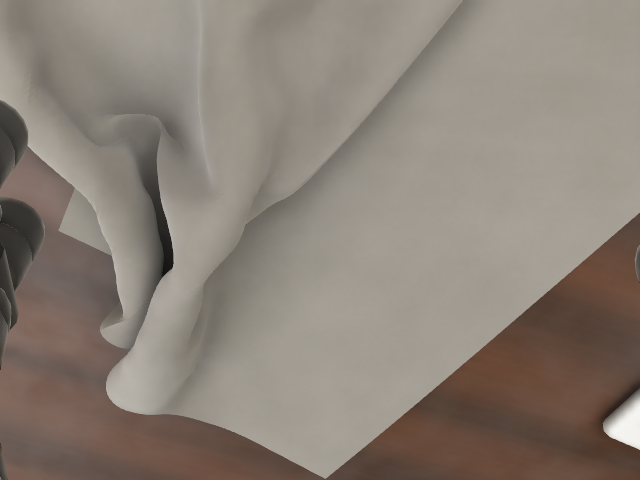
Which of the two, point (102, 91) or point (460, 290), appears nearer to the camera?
point (102, 91)

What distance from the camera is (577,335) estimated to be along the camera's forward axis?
222 millimetres

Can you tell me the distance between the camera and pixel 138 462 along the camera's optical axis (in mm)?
273

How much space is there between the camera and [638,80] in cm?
17.1

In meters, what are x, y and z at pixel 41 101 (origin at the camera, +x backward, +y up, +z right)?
(-0.160, 0.038, -0.076)

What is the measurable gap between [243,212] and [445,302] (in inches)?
3.67

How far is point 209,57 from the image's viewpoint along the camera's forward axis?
152mm

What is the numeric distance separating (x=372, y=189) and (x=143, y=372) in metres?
0.10

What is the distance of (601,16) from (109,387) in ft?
0.66

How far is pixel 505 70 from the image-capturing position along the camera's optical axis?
0.565ft

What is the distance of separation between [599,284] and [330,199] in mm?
102

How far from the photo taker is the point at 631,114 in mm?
177

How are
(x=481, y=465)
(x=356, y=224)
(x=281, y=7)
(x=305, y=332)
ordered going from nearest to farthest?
(x=281, y=7) → (x=356, y=224) → (x=305, y=332) → (x=481, y=465)

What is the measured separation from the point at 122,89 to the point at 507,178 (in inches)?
4.93

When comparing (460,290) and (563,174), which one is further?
(460,290)

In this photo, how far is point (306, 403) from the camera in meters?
0.25

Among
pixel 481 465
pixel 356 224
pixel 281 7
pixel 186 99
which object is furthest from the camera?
pixel 481 465

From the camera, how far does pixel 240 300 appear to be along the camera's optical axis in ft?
0.72

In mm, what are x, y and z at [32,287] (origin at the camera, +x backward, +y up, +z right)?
(-223, -18, -110)

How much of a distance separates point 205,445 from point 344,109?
17.5cm

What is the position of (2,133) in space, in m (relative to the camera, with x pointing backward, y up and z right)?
(-0.112, 0.020, -0.061)

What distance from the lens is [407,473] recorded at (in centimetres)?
26.7

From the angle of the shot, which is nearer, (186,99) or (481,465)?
(186,99)
